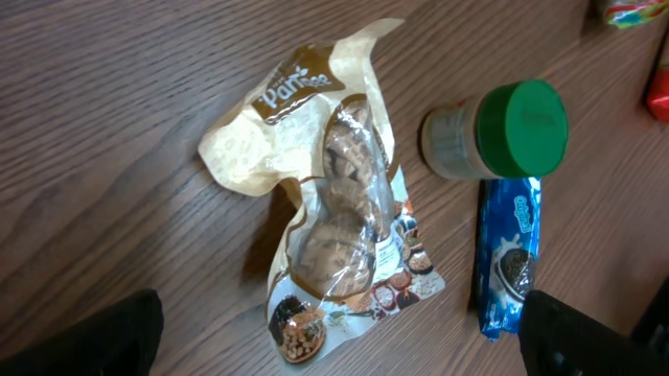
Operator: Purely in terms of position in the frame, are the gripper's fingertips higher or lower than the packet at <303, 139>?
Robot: lower
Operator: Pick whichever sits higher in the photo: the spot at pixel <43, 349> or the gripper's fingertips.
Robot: the gripper's fingertips
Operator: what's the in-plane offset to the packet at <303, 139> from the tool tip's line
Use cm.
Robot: left: 1.9 cm, up: 0.7 cm
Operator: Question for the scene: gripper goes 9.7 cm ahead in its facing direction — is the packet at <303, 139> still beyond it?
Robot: yes
